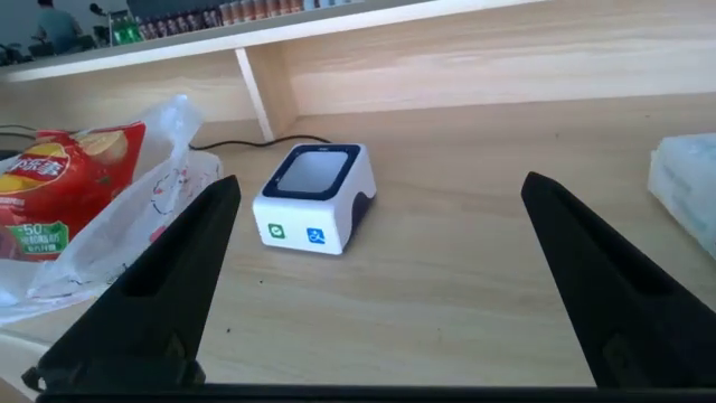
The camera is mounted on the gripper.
Input: Does a 6.4 centimeters opening suffice to grasp the scanner @ (313, 198) across its width? (yes/no)
Output: no
Input: So which is further, the scanner @ (313, 198) or the chips @ (62, 178)?
Output: the chips
Input: How far off is the bag @ (157, 213) from whoever took this picture?
Output: 41 centimeters
